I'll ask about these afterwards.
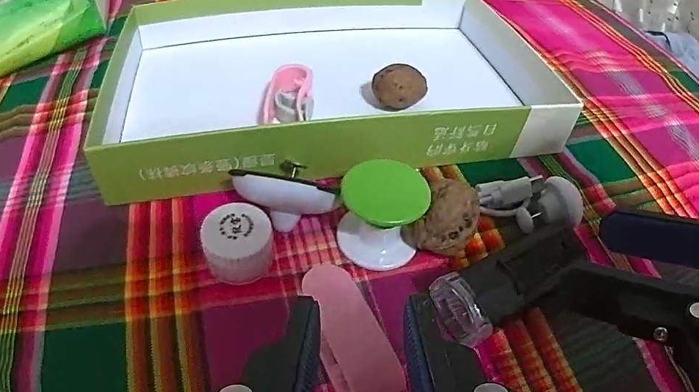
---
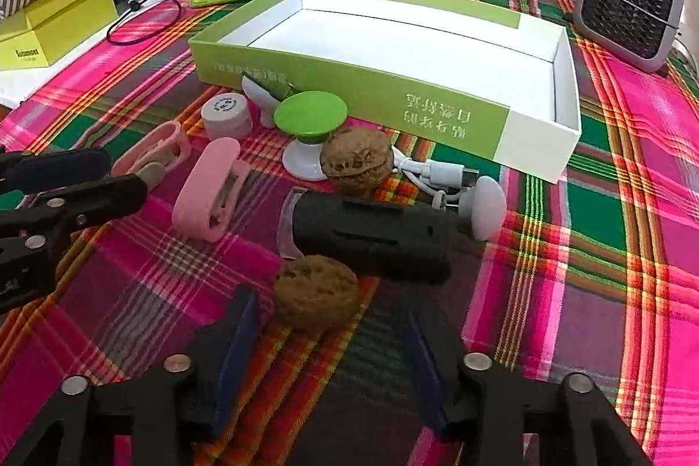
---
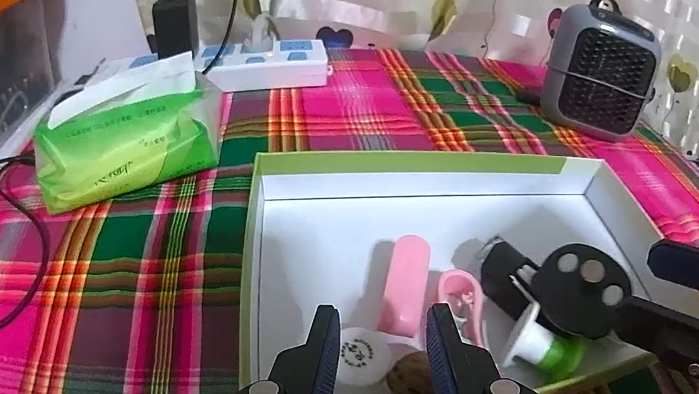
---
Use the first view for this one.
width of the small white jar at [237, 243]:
27 millimetres.
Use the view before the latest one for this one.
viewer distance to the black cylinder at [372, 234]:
126 millimetres.
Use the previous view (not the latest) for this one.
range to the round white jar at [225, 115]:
182 millimetres.
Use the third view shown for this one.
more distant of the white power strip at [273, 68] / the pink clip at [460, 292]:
The white power strip.
